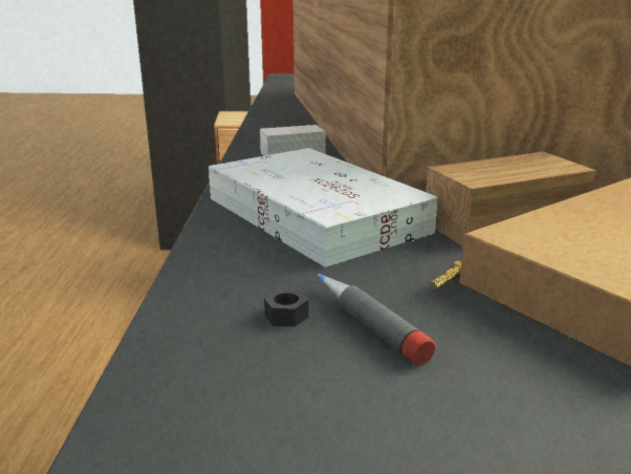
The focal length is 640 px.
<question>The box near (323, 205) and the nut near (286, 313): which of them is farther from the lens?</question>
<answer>The box.</answer>
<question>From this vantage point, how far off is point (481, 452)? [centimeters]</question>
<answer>Roughly 23.0 centimeters.</answer>
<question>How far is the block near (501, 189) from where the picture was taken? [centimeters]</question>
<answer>Roughly 39.3 centimeters.</answer>
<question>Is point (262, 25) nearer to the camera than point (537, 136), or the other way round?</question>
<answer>Point (537, 136).</answer>
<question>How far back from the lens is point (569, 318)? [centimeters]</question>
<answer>Roughly 29.9 centimeters.</answer>
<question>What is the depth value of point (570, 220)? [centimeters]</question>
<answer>Roughly 35.8 centimeters.</answer>
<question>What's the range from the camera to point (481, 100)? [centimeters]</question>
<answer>Roughly 44.6 centimeters.</answer>
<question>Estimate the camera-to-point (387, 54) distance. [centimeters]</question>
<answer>Roughly 42.8 centimeters.</answer>
